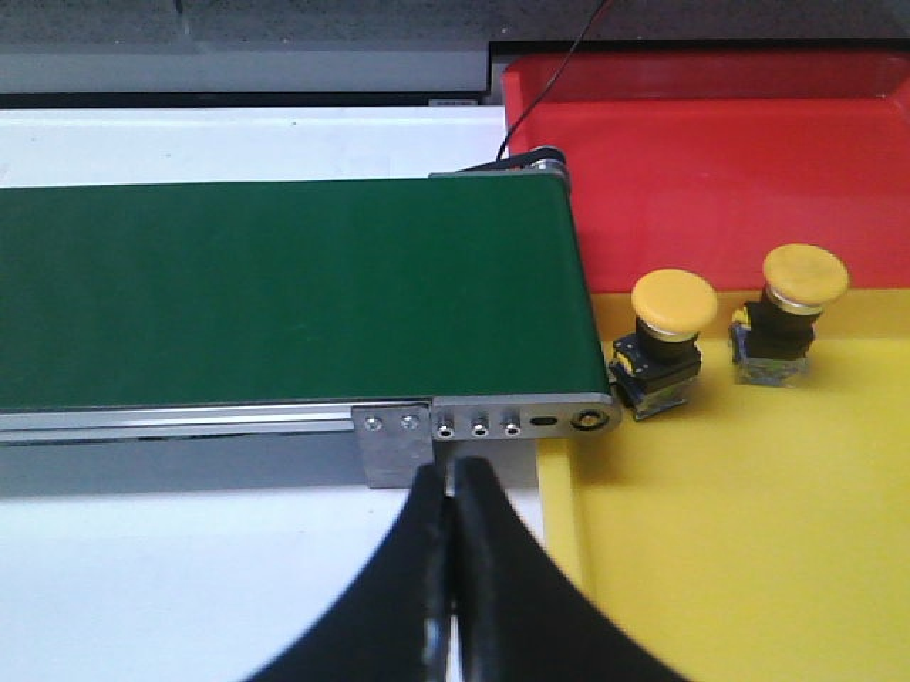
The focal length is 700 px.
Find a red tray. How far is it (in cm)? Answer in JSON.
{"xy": [713, 157], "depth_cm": 51.1}
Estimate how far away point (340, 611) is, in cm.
7.2
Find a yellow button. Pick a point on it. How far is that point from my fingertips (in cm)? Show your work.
Where the fingertips would meet: pixel (468, 516), depth ~ 11.7 cm
Yellow button: pixel (674, 301), depth ~ 31.6 cm
Ahead = object depth - fingertip depth = 31.6 - 11.7 = 19.9 cm
Right of the fingertips ~ 9.8 cm
Down from the fingertips ~ -4.2 cm
Total distance = sqrt(ahead**2 + right**2 + down**2) = sqrt(19.9**2 + 9.8**2 + (-4.2)**2) = 22.6 cm
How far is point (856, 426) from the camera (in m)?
0.36
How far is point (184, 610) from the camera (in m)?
0.31
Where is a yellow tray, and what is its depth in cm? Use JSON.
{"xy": [734, 524], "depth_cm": 32.6}
